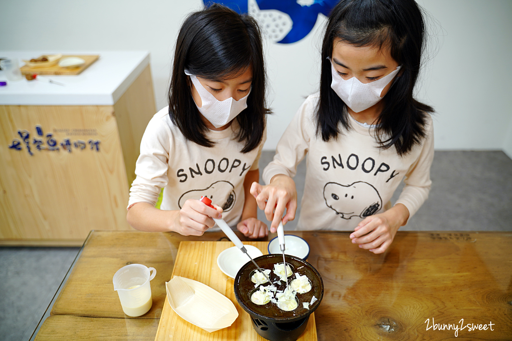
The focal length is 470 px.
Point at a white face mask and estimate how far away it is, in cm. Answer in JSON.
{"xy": [359, 90], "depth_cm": 99.0}
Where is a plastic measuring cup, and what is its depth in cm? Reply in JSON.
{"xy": [134, 288], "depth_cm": 84.3}
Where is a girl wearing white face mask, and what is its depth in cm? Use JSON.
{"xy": [206, 131], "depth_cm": 110.4}
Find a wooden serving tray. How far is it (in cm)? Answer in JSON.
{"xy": [59, 69], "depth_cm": 166.9}
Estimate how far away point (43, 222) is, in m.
1.77
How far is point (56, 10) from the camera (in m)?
2.18
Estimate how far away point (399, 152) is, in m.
1.11
